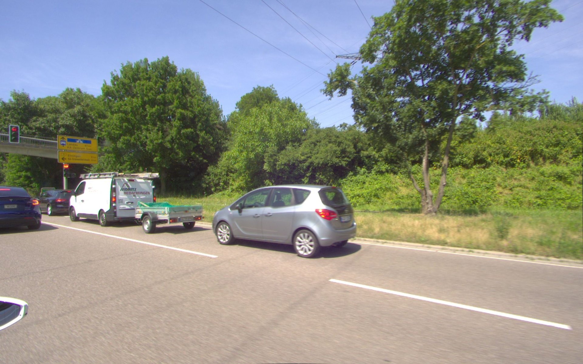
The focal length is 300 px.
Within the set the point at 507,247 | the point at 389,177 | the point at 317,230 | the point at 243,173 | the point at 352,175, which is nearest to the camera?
the point at 317,230

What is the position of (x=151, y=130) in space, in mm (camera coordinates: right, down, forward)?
(-14854, -5754, 31439)

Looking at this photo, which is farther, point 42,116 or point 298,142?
point 42,116

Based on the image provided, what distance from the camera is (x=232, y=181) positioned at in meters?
29.2

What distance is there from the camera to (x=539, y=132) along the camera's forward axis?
1798 cm

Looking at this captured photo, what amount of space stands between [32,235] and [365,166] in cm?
1897

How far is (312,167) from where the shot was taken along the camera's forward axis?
69.4ft

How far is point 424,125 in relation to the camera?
10.6m

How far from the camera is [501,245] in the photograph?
284 inches

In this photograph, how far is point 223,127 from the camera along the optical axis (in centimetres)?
3835

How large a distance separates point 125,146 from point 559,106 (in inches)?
1388

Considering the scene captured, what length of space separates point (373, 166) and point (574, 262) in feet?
49.8

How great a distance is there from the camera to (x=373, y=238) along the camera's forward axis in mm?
8919

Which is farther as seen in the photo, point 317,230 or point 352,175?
point 352,175

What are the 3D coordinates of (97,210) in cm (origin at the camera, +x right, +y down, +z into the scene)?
(-810, 92, 1239)

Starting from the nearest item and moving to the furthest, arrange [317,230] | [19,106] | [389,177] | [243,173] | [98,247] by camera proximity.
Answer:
[317,230] < [98,247] < [389,177] < [243,173] < [19,106]

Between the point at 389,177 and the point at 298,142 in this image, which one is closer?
the point at 389,177

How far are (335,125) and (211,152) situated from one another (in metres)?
13.0

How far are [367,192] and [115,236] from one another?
13553mm

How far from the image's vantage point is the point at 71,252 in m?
6.97

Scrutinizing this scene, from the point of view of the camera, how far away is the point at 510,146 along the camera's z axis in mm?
17836

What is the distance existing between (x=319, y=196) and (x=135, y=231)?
291 inches

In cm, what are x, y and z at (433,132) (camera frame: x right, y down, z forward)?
(470, -176, 988)
